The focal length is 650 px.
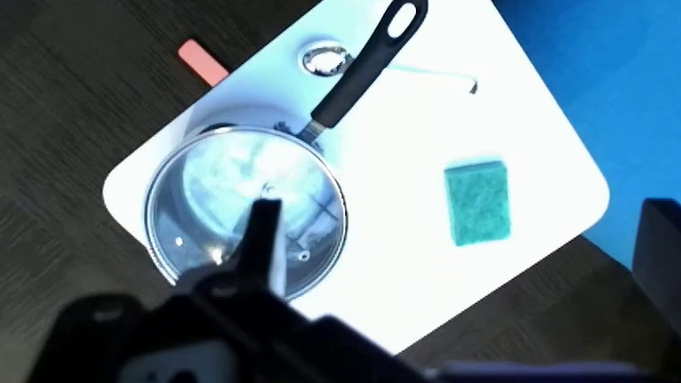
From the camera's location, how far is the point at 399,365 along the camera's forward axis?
0.296ft

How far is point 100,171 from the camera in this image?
1262mm

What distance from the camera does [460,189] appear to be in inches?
25.87

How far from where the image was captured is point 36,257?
132.6 centimetres

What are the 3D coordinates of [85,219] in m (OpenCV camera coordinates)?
(-0.508, 0.054, 1.300)

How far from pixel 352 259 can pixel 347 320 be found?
0.08 metres

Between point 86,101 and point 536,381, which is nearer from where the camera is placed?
point 536,381

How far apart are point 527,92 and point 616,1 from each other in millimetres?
242

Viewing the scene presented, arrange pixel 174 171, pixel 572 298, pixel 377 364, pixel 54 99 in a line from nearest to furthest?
pixel 377 364
pixel 174 171
pixel 54 99
pixel 572 298

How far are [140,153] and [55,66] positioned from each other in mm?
675

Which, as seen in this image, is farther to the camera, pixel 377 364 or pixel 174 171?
pixel 174 171

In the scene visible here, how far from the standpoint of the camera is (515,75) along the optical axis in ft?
2.03

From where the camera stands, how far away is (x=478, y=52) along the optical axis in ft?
1.99

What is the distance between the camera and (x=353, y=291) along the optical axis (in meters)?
0.71

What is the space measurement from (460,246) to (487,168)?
0.09 m

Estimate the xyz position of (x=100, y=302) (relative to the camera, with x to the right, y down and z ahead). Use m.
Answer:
(-0.039, 0.018, 0.107)

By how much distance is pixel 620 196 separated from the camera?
87.7 centimetres

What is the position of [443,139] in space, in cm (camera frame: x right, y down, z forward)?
(10.1, -5.2, 64.1)

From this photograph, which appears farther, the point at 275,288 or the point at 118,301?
the point at 275,288

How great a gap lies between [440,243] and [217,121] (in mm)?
265

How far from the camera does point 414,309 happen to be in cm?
72.5

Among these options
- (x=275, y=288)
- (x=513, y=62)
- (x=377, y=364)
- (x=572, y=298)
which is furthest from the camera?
(x=572, y=298)

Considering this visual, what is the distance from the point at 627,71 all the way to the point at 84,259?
1068 millimetres
